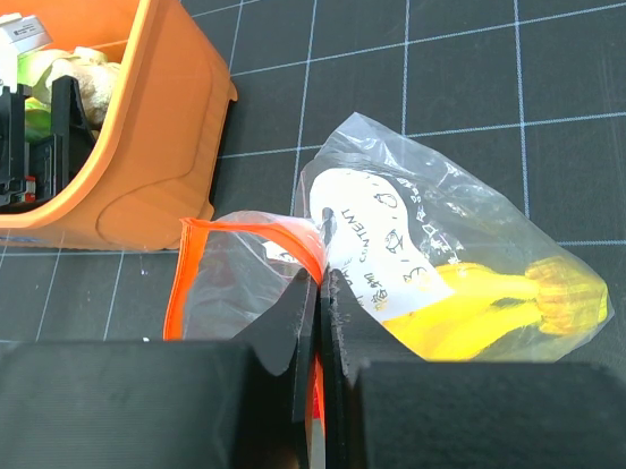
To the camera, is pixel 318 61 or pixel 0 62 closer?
pixel 0 62

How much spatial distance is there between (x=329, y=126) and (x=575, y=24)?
240 millimetres

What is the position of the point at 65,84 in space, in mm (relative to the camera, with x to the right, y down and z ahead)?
(-192, -117, 347)

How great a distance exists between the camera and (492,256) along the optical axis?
0.339m

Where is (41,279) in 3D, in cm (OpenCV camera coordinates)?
(-32.9, 5.4, 54.5)

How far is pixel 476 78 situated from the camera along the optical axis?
403mm

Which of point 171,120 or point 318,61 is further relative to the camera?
point 318,61

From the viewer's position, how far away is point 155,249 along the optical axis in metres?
0.458

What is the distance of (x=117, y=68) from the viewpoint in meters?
0.483

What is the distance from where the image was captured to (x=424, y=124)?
41.0 centimetres

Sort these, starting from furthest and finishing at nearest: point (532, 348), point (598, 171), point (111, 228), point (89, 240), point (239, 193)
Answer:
1. point (239, 193)
2. point (89, 240)
3. point (111, 228)
4. point (598, 171)
5. point (532, 348)

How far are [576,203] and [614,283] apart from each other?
0.218 feet

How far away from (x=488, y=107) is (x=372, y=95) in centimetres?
11.2

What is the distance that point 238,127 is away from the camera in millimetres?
496

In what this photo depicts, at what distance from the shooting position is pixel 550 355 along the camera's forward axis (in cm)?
30.9

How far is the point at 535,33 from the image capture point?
393mm

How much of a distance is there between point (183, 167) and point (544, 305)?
32.4cm

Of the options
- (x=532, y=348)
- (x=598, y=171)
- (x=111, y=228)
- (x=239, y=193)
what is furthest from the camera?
(x=239, y=193)

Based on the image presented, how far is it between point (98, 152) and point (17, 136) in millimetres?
74

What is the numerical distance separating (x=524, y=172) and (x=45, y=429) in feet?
1.267

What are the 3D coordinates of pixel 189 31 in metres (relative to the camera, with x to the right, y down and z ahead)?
(-0.113, -0.187, 0.407)

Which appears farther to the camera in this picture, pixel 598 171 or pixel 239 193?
pixel 239 193

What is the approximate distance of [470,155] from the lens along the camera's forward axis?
38.4cm
